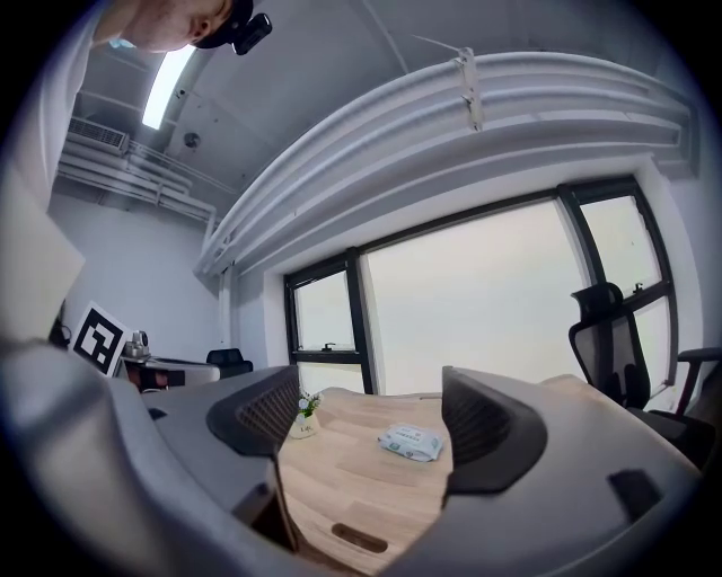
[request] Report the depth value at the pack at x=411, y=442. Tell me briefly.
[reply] 383mm or so.
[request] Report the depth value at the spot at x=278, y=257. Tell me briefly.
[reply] 1474mm or so.
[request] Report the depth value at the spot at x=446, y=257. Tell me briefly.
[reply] 1105mm or so.
